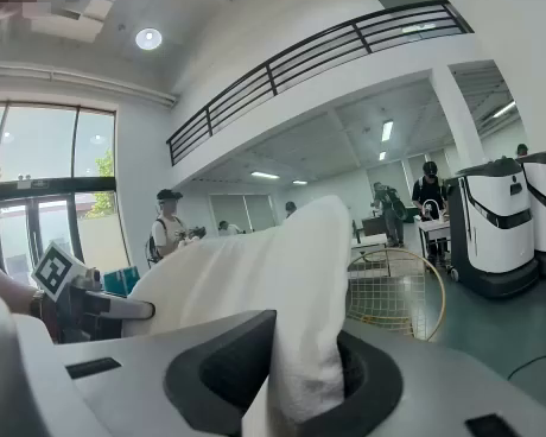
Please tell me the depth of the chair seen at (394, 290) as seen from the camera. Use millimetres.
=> Looks like 1626 millimetres.
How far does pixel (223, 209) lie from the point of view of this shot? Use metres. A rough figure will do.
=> I'd say 5.67 metres.
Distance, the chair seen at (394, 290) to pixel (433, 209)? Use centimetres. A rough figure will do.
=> Estimated: 156 centimetres.
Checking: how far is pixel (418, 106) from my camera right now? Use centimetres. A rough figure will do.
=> 258 centimetres or so.
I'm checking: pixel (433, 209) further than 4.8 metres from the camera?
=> no
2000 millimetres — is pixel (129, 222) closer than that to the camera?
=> no
